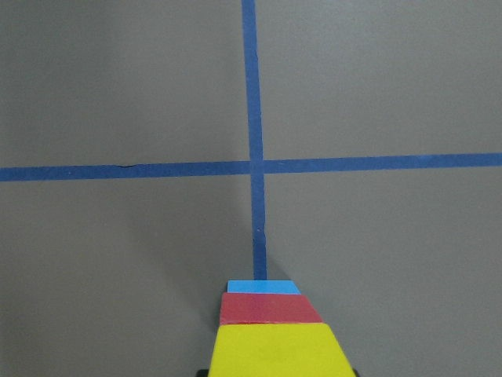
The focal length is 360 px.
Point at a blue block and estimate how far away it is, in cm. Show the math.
Position in the image: (283, 287)
Endpoints: (227, 287), (296, 287)
Span in pixels = 296 - 227 = 69 px
Real span ~ 4.8 cm
Depth = focal length * real span / span in pixels = 360 * 4.8 / 69 = 25.0 cm
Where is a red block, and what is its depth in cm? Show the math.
Position in the image: (241, 308)
Endpoints: (221, 309), (313, 307)
Span in pixels = sqrt((313 - 221)**2 + (309 - 307)**2) = 92 px
Real span ~ 5.2 cm
Depth = focal length * real span / span in pixels = 360 * 5.2 / 92 = 20.3 cm
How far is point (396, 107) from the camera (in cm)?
27.5
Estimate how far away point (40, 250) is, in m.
0.268
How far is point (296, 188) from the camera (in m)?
0.273
